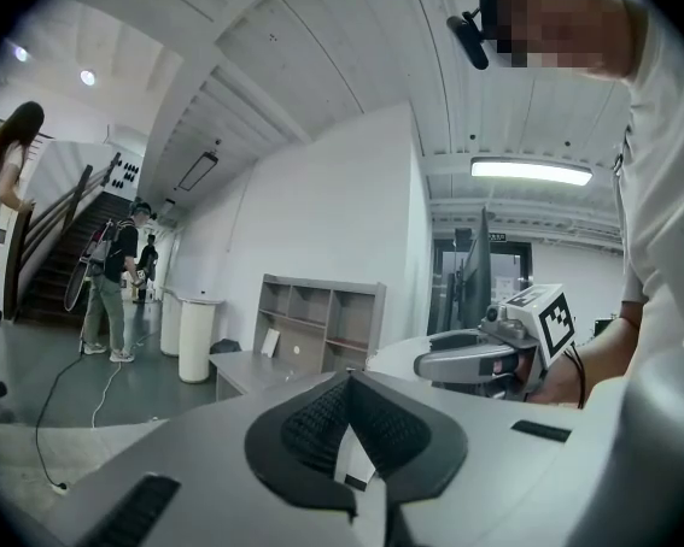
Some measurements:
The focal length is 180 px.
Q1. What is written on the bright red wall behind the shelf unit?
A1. The wall is white, not red.

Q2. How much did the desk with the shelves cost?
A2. I can't tell what the desk cost from a photo.

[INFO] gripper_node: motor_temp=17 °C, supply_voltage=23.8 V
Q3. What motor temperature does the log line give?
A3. 17 °C

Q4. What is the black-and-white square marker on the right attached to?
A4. It is on a white block mounted on the hand-held device next to the person's arm.

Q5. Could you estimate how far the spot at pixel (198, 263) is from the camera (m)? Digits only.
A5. 2.47

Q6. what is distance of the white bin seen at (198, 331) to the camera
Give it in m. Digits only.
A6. 1.28

